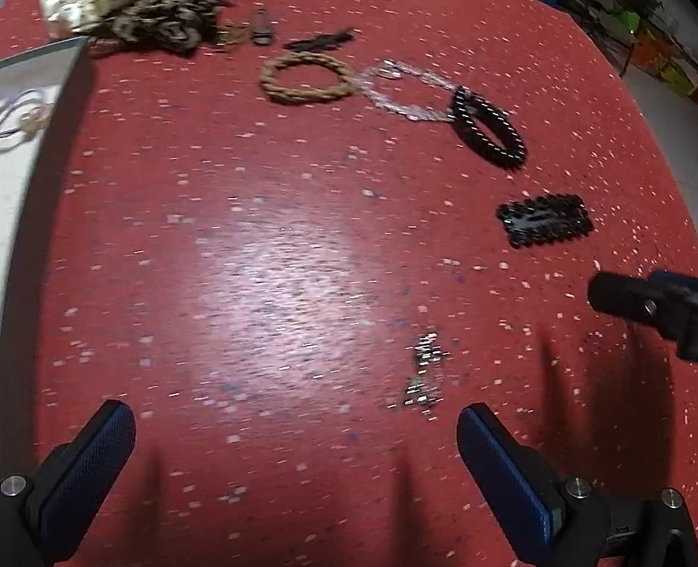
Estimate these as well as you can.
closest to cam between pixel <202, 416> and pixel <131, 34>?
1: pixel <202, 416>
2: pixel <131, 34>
1
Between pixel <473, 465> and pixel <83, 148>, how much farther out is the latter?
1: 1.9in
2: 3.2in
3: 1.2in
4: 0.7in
2
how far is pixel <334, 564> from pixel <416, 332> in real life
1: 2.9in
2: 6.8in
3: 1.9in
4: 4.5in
4
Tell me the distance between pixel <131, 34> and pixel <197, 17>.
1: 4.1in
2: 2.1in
2
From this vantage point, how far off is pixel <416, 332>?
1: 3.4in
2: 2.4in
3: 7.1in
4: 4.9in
3
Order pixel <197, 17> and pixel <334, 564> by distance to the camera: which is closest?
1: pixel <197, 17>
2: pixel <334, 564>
2
